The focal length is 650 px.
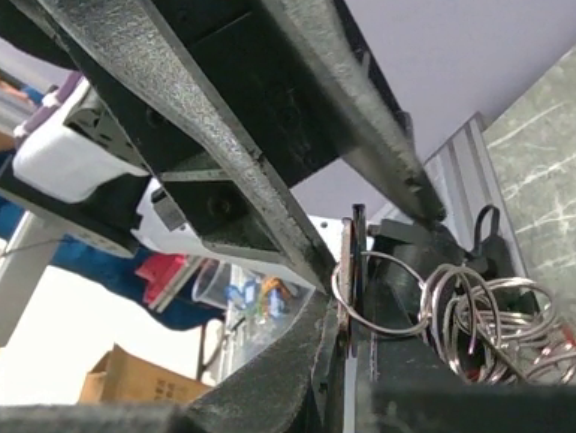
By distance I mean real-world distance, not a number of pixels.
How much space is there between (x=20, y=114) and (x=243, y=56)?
61.0cm

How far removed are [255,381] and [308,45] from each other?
0.084 metres

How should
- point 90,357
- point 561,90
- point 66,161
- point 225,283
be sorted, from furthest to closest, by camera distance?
point 90,357, point 225,283, point 561,90, point 66,161

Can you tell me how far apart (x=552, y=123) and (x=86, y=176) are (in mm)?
436

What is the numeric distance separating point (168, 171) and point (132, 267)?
1492 mm

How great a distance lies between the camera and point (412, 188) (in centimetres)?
12.7

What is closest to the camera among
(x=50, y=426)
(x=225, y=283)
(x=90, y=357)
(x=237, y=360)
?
(x=50, y=426)

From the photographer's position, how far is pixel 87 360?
3.271 m

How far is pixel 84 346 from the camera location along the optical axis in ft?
10.852

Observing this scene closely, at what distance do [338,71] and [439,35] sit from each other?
1.929ft

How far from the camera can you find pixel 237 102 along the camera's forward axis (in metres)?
0.190

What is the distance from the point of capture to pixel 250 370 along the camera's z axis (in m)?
0.093

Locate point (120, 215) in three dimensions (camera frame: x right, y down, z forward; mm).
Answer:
(-131, -1, 546)

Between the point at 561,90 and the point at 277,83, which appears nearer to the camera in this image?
the point at 277,83

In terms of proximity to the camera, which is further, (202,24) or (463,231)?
(463,231)

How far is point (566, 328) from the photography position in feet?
1.536

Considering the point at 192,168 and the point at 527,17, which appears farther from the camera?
the point at 527,17

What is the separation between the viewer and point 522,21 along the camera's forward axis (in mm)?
665

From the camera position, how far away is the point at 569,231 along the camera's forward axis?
0.534 m

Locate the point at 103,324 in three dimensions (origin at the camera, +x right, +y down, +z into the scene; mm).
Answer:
(-906, 541, 3444)

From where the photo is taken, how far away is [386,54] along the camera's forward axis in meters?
0.706

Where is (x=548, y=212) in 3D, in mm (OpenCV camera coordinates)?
(239, -4, 568)

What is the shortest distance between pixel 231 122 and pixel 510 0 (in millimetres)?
597
